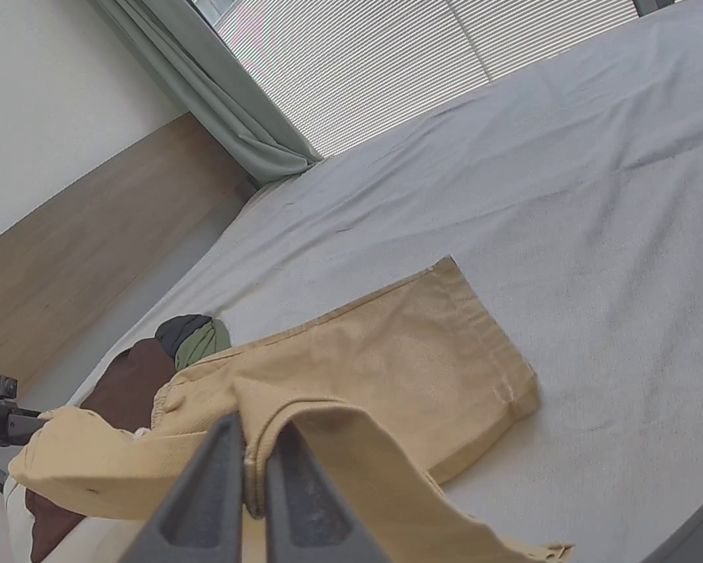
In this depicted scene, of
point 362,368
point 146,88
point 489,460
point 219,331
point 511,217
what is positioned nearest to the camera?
point 489,460

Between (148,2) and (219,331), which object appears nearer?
(219,331)

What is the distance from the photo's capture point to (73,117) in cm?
82.4

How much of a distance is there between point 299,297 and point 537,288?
354 millimetres

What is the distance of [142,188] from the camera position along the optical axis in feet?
3.308

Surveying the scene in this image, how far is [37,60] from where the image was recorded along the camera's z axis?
697mm

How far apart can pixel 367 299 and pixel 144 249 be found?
2.937 ft

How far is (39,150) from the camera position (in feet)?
2.384

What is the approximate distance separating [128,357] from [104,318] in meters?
0.411

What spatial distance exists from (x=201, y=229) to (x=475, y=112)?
1001 mm

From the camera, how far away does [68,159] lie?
0.812 m

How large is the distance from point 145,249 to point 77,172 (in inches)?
14.44

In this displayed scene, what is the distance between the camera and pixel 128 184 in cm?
96.6

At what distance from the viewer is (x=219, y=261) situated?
916 millimetres

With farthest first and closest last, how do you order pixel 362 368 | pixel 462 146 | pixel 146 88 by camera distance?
pixel 146 88, pixel 462 146, pixel 362 368

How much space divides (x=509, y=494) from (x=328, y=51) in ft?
4.119

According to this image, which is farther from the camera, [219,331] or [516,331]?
[219,331]

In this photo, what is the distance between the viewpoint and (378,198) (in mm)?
703

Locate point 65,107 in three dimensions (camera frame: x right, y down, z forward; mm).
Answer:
(-975, -607, 799)

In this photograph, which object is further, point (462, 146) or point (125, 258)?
point (125, 258)

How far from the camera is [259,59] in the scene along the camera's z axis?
3.571 feet

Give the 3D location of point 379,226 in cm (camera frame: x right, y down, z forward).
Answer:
(5.1, -9.7, 60.8)

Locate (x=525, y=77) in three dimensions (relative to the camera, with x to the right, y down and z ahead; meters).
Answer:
(0.483, -0.499, 0.778)
